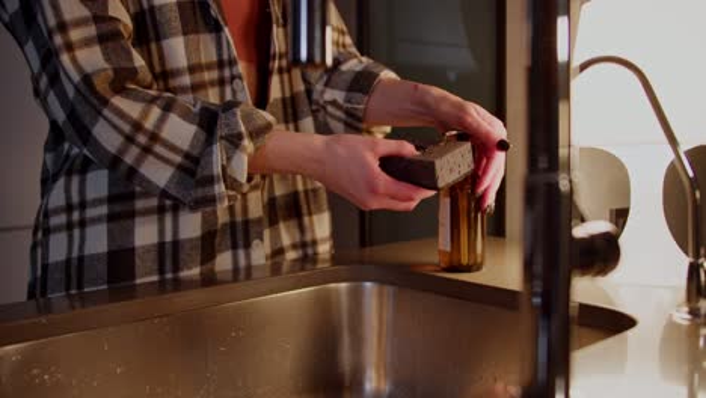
d(the amber soap bottle at x=460, y=228, the point at x=62, y=279) = 0.52 m
depth at the bottle label = 1.41 m
the amber soap bottle depth value = 1.40 m
the point at x=62, y=279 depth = 1.38 m
the point at x=162, y=258 camera distance = 1.37 m
the point at x=121, y=228 z-depth = 1.35 m
